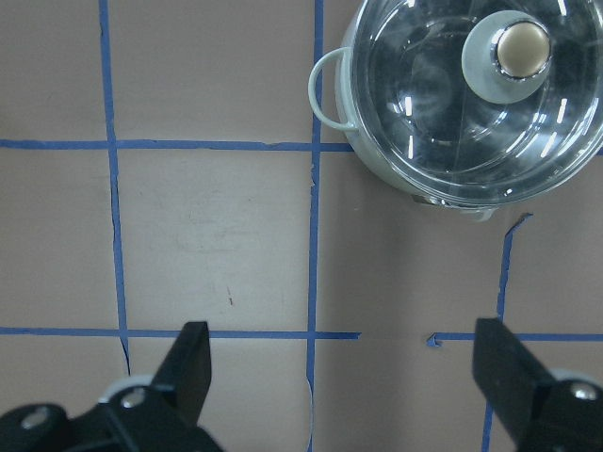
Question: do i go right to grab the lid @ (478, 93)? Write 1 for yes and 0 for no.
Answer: 1

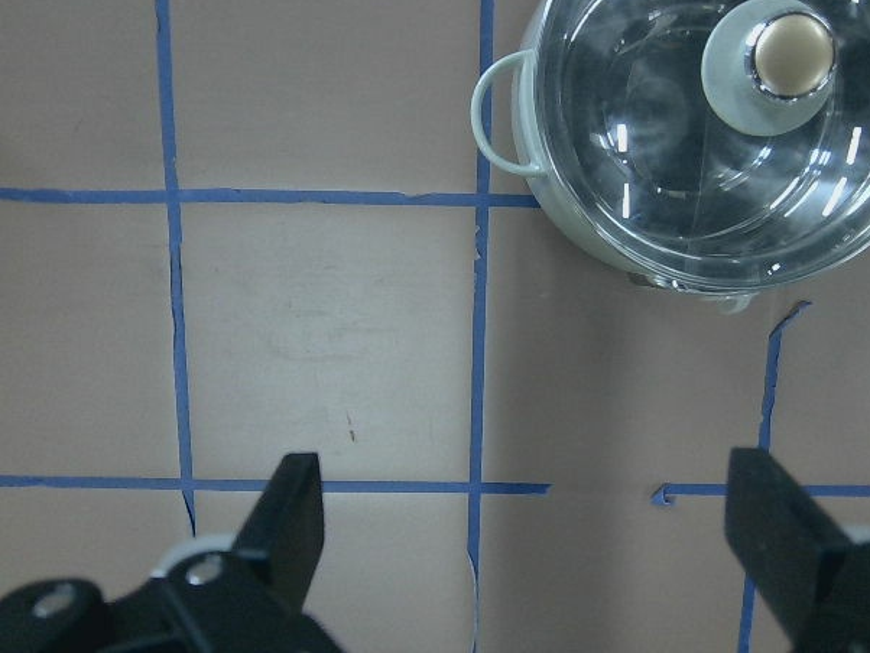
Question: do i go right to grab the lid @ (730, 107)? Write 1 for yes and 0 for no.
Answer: 1

